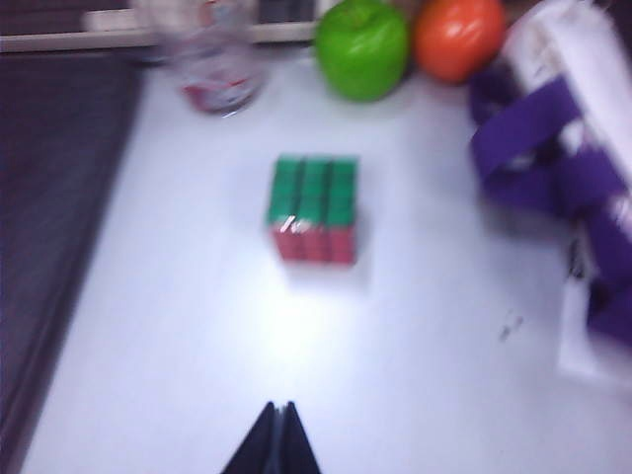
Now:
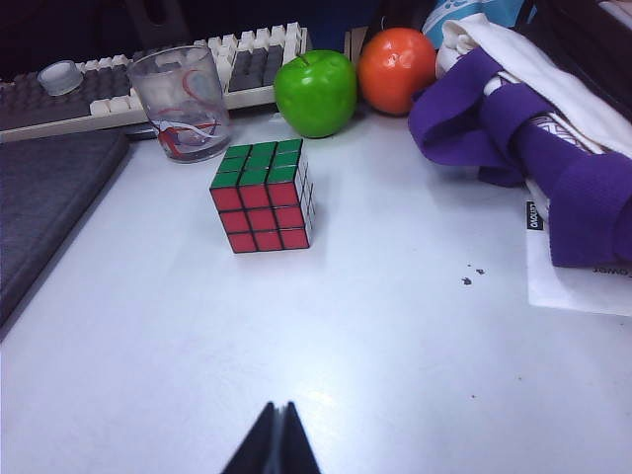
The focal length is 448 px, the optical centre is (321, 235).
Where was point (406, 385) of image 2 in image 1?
[443, 441]
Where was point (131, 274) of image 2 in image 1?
[178, 274]
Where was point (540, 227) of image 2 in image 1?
[581, 277]
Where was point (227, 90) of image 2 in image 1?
[255, 20]
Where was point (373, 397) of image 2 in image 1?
[415, 450]
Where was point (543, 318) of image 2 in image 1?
[566, 386]
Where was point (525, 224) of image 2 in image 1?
[566, 270]
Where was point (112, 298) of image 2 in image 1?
[163, 303]
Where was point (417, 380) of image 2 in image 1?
[452, 437]
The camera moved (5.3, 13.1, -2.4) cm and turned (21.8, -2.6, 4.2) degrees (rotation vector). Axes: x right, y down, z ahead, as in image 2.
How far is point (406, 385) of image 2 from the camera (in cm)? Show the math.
Match in image 1: (443, 441)
Lens distortion: small
Without the rotation = (443, 441) rotated by (-21.8, 2.6, -4.2) degrees = (536, 698)
Shift in y = 698 − 385 = 313 px
Pixels from centre = 698 − 235 = 463 px
Depth = (focal length × move down − pixels from centre × move ahead) / shift = (448 × 13.1 − 463 × (-2.4)) / 313 = (5868.8 − (-1111.2)) / 313 = 6980 / 313 = 22.3 cm
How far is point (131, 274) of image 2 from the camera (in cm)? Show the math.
Match in image 1: (178, 274)
Lens distortion: small
Without the rotation = (178, 274) rotated by (-21.8, 2.6, -4.2) degrees = (195, 470)
Shift in y = 470 − 274 = 196 px
Pixels from centre = 470 − 235 = 235 px
Depth = (focal length × move down − pixels from centre × move ahead) / shift = (448 × 13.1 − 235 × (-2.4)) / 196 = (5868.8 − (-564)) / 196 = 6432.8 / 196 = 32.8 cm
